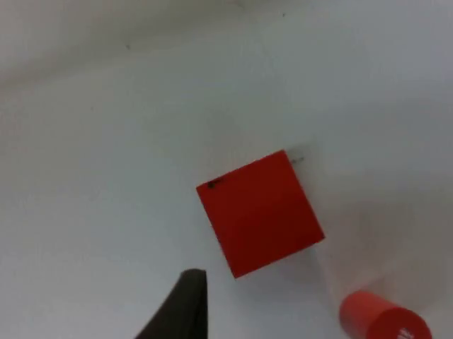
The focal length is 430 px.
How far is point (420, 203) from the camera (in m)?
0.26
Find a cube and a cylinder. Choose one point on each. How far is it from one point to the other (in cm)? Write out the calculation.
Cube: pixel (260, 214), depth ≈ 21.2 cm
Cylinder: pixel (382, 318), depth ≈ 19.6 cm
Gap across the image ≈ 7.0 cm
Depth gap = 21.2 − 19.6 = 1.6 cm
Straight-line distance = √(gap across the image² + depth gap²) = √(7.0² + 1.6²) = 7.2 cm
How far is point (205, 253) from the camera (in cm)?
25.9
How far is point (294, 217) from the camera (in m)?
0.21
